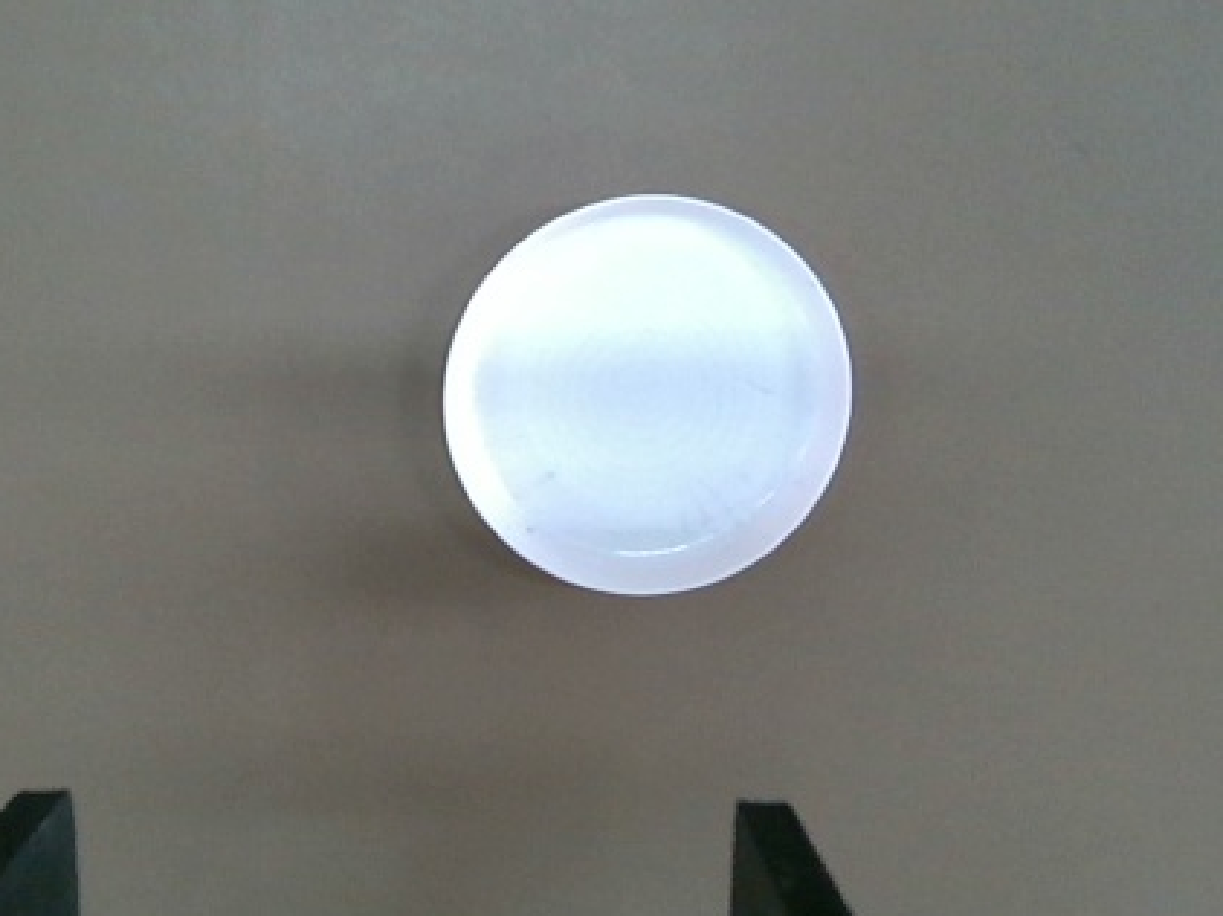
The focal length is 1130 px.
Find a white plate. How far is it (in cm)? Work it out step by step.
Pixel: (644, 384)
Endpoints: (444, 395), (850, 395)
Apparent size = 850 - 444 = 406 px
True size ~ 18.5 cm
Depth = focal length * true size / apparent size = 1130 * 18.5 / 406 = 51.5 cm
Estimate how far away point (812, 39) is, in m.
0.494
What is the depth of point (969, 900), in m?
0.580
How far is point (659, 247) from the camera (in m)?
0.508
